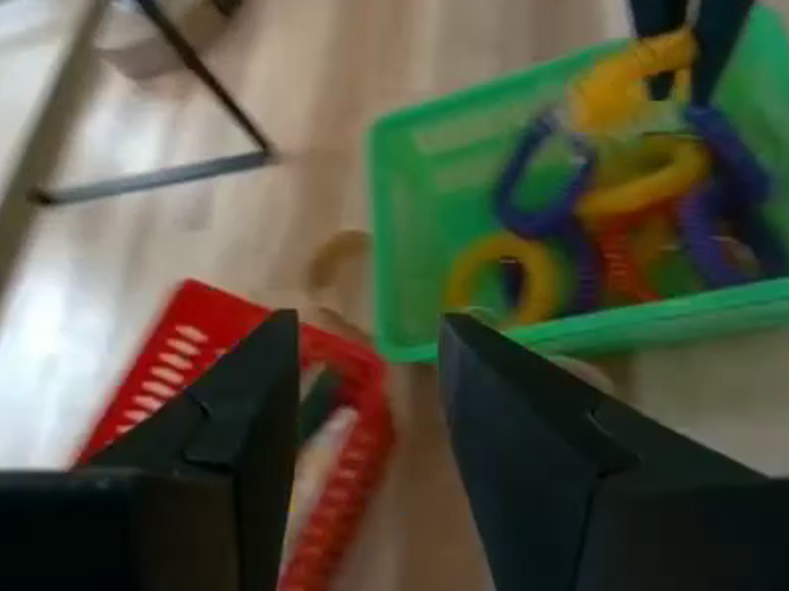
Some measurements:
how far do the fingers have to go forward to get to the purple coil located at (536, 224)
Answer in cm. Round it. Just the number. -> 14
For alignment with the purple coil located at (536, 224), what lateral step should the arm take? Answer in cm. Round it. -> right 8
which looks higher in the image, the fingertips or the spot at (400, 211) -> the spot at (400, 211)
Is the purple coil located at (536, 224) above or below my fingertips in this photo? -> above
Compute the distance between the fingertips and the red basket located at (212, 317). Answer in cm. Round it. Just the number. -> 18
